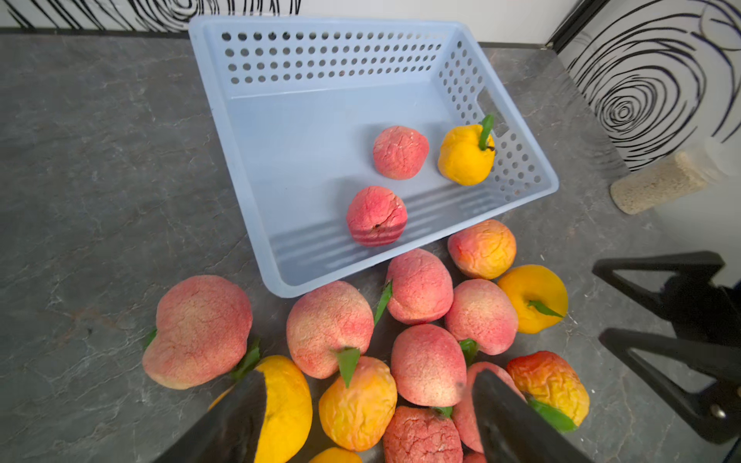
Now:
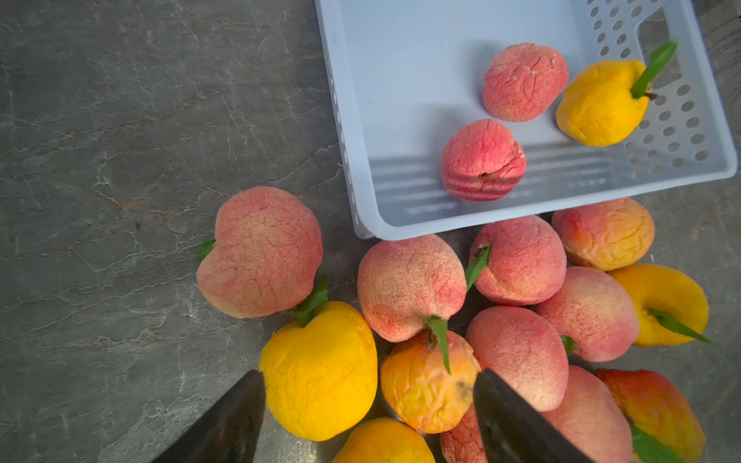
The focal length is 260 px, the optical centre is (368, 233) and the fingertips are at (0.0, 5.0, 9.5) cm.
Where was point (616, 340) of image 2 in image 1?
[499, 332]
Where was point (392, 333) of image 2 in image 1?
[315, 370]
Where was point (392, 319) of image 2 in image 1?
[310, 358]
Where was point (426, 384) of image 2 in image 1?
[346, 405]
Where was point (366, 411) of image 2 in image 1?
[303, 442]
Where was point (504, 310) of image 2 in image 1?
[412, 329]
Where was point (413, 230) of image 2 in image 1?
[314, 284]
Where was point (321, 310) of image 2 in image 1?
[254, 365]
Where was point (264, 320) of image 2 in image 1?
[212, 388]
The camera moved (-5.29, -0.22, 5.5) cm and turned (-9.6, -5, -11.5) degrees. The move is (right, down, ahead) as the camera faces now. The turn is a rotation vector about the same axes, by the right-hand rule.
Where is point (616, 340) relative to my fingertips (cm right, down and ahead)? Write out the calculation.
Same point in image 1: (499, 332)
Lens distortion: small
Without the rotation = (499, 332) rotated by (9.6, 5, 11.5) degrees = (502, 314)
Shift in x = 502 - 616 = -114 px
Pixels from centre = 502 - 368 = 134 px
Depth = (focal length * move right - pixels from centre * move ahead) / shift = (260 * (-5.29) - 134 * 5.5) / (-114) = (-1375.4 - 737) / (-114) = -2112.4 / (-114) = 18.5 cm
Right of the camera: about 17.8 cm
Down from the camera: about 7.2 cm
From the fingertips = (right, down, depth) - fingertips = (17.8, 7.2, 18.5) - (0.0, 5.0, 9.5) = (17.8, 2.2, 9.0) cm
Is that point where the fingertips would close? no
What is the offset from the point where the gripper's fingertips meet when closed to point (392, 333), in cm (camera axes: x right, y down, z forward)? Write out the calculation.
Same point in image 1: (315, 370)
Lens distortion: small
Without the rotation = (315, 370) rotated by (9.6, 5, 11.5) degrees = (321, 307)
Shift in x = 321 - 392 = -71 px
Pixels from centre = 321 - 368 = -47 px
Depth = (focal length * move right - pixels from centre * move ahead) / shift = (260 * (-5.29) - (-47) * 5.5) / (-71) = (-1375.4 - (-258.5)) / (-71) = -1116.9 / (-71) = 15.7 cm
Right of the camera: about 1.5 cm
Down from the camera: about 5.7 cm
From the fingertips = (right, down, depth) - fingertips = (1.5, 5.7, 15.7) - (0.0, 5.0, 9.5) = (1.5, 0.7, 6.2) cm
Is that point where the fingertips would close? no
